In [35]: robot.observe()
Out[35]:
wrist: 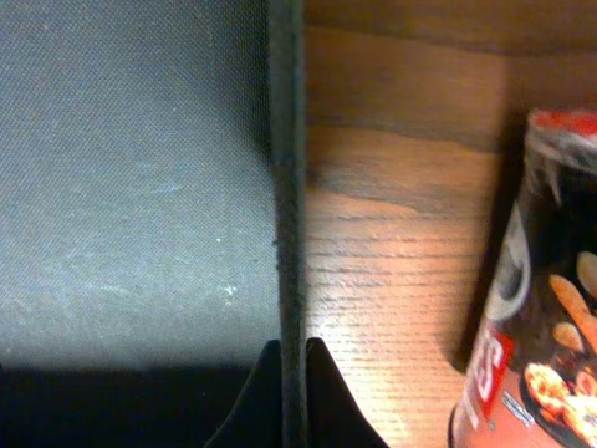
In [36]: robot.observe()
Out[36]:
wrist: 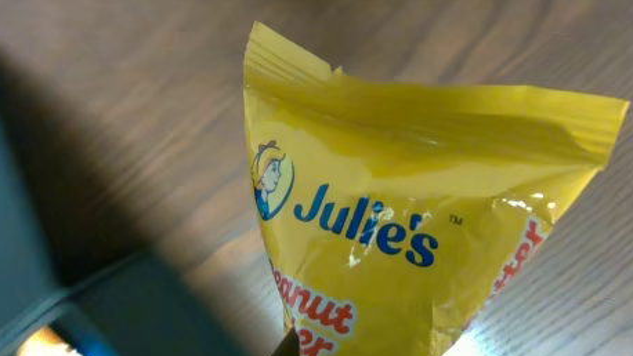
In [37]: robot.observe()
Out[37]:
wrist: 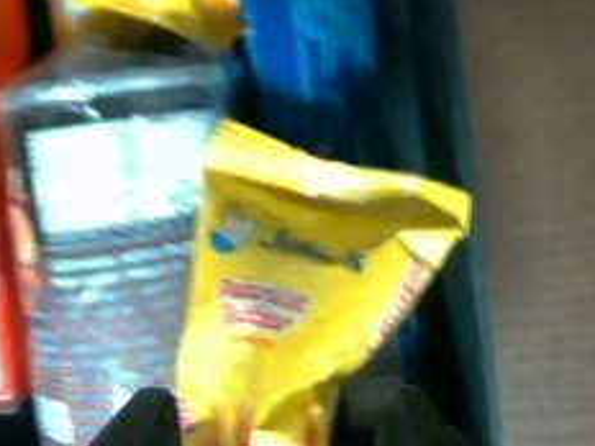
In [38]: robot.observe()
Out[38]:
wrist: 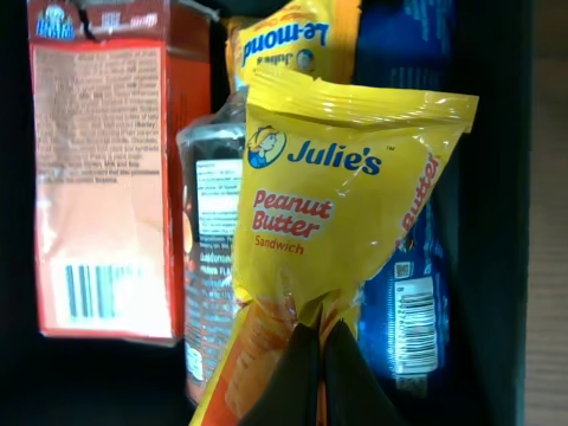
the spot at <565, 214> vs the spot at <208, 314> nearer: spot at <208, 314>
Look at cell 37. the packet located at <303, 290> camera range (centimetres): 18
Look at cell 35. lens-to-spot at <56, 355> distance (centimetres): 14
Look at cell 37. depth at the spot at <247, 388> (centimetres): 18
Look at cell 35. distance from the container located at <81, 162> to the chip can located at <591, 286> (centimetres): 13
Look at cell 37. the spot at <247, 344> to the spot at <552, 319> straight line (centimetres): 12
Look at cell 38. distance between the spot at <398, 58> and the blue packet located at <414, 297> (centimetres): 9
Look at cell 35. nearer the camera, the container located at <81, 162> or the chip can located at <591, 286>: chip can
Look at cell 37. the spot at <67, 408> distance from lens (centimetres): 21
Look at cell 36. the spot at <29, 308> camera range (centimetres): 19
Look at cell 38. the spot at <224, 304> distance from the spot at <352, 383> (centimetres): 7
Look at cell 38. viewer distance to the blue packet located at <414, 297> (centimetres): 14
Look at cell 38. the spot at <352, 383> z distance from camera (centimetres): 7
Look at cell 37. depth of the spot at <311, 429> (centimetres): 18
